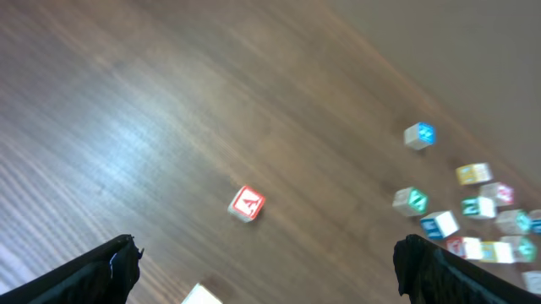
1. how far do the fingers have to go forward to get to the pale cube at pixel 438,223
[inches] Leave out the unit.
9
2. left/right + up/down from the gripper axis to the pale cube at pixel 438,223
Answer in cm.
24 to the right, 19 down
